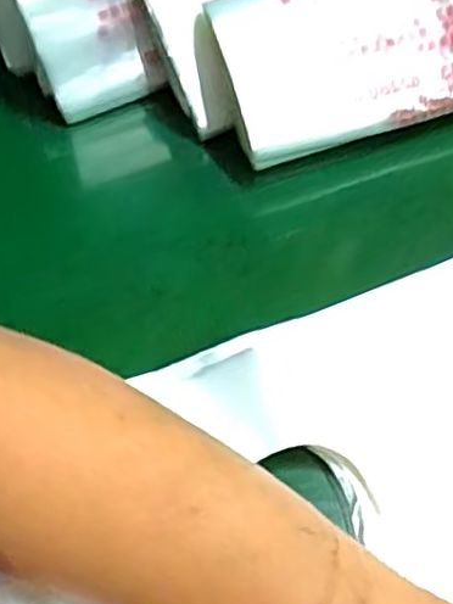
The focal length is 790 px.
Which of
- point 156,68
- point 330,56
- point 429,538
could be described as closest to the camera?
point 429,538

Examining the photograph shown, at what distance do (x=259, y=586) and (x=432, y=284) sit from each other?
0.201m

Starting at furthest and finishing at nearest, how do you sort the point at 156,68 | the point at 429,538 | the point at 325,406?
the point at 156,68 > the point at 325,406 > the point at 429,538

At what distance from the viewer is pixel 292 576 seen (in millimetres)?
235

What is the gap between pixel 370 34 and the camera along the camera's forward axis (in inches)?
17.06

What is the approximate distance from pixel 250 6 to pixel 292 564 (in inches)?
12.31

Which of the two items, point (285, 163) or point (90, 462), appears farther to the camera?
point (285, 163)

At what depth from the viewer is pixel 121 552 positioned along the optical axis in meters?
0.223

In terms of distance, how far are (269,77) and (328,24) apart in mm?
44

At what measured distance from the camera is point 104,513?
0.218 meters

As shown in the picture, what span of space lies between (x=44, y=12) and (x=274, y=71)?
133 millimetres

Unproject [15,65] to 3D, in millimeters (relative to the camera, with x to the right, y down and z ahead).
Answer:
(-128, -143, 507)

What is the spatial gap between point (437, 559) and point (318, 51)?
0.272m

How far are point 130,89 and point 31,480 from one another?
32.8 cm

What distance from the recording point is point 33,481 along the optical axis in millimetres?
211

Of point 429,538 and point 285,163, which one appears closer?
point 429,538

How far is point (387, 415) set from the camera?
13.41 inches

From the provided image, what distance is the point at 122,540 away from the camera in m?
0.221

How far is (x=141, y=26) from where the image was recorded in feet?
1.551

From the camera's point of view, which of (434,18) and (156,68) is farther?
(156,68)

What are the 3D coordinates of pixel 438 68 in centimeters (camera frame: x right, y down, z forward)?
(11.8, -12.8, 43.9)

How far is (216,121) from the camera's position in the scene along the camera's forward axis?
1.529 feet

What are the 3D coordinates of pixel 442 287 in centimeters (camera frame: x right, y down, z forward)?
(10.6, -0.7, 38.1)
